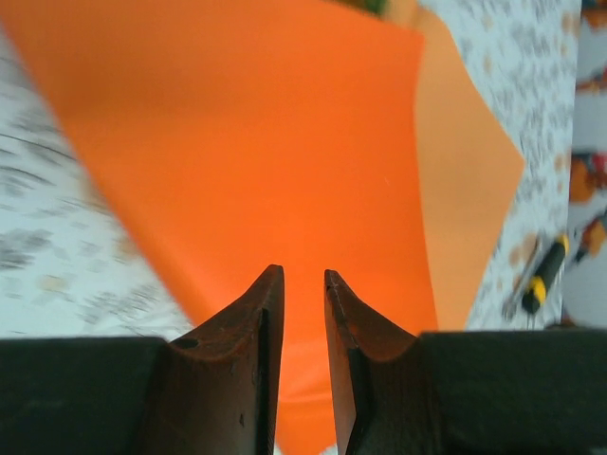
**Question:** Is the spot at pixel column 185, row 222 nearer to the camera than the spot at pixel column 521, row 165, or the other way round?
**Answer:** The nearer to the camera, of the spot at pixel column 521, row 165 and the spot at pixel column 185, row 222, is the spot at pixel column 185, row 222.

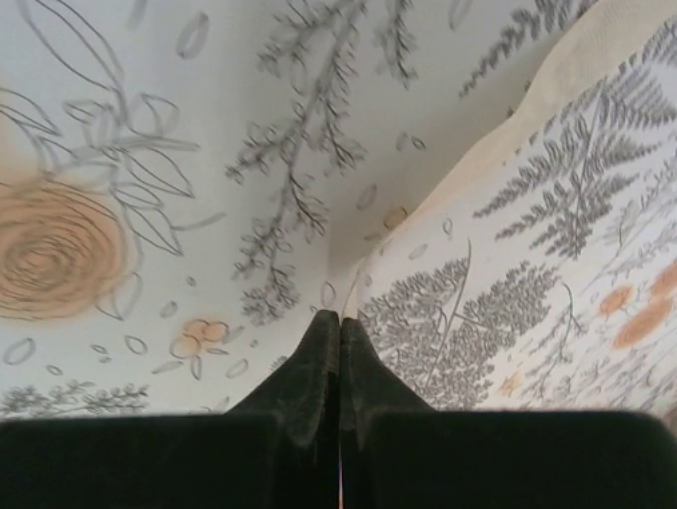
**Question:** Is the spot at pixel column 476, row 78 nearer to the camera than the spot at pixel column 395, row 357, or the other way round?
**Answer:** The nearer to the camera, of the spot at pixel column 395, row 357 and the spot at pixel column 476, row 78, is the spot at pixel column 476, row 78.

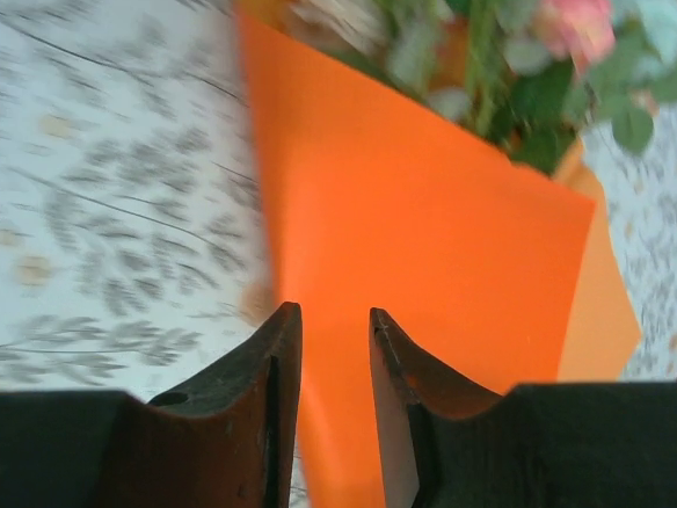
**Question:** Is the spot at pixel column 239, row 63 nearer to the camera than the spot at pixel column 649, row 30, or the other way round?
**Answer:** The nearer to the camera, of the spot at pixel column 649, row 30 and the spot at pixel column 239, row 63, is the spot at pixel column 239, row 63.

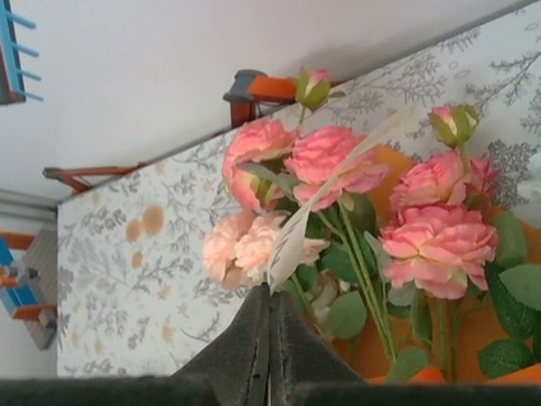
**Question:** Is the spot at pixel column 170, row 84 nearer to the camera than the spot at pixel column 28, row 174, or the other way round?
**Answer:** The nearer to the camera, of the spot at pixel column 28, row 174 and the spot at pixel column 170, row 84, is the spot at pixel column 170, row 84.

